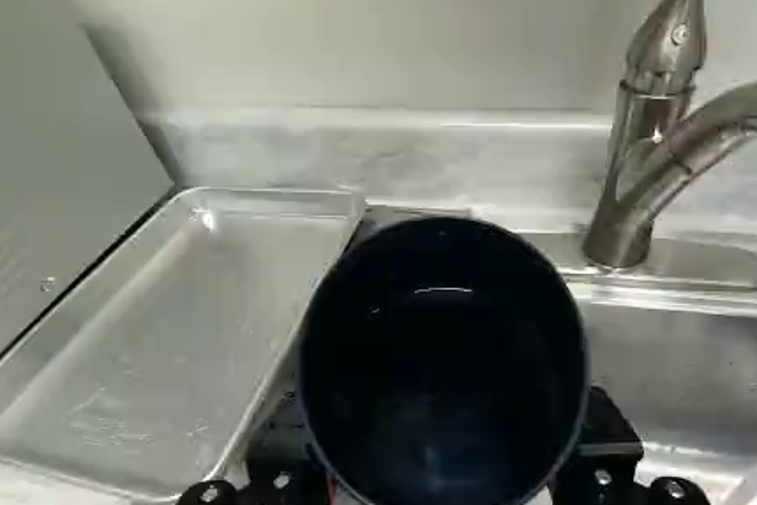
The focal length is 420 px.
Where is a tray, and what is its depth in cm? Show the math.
Pixel: (129, 392)
Opposite edges: (53, 474), (325, 193)
Apparent span = sqrt((325 - 53)^2 + (474 - 193)^2) = 391 px
Real span ≈ 33.0 cm
Distance = focal length * real span / apparent span = 420 * 33.0 / 391 = 35.4 cm
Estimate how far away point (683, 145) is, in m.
0.234
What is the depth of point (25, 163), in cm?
33.2
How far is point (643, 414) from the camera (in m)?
0.441
